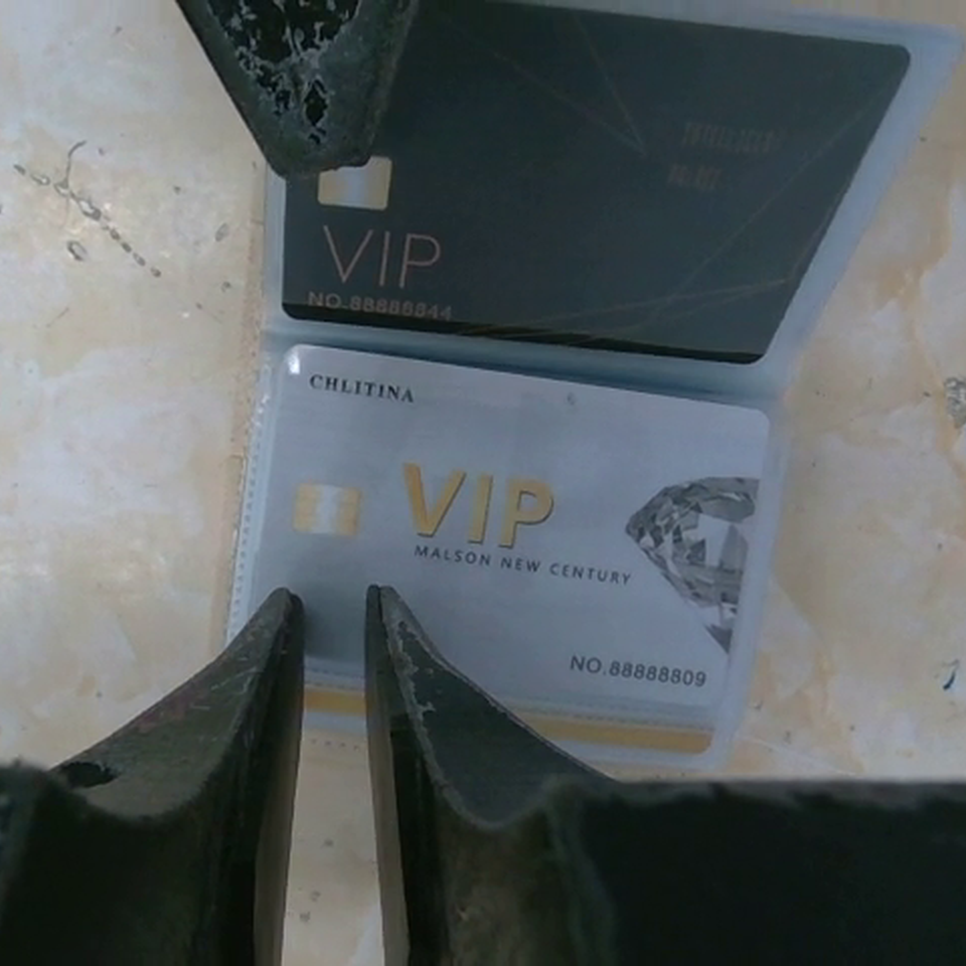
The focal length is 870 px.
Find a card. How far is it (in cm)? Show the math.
Location: (542, 502)
Edges: (245, 516), (745, 588)
Size in the image = √((745 - 245)² + (588 - 516)²) = 505 px
True size ≈ 8.9 cm
Distance from the camera = focal length · true size / size in the image = 870 · 8.9 / 505 = 15.3 cm
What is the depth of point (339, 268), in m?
0.150
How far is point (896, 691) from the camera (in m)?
0.179
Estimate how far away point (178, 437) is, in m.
0.168
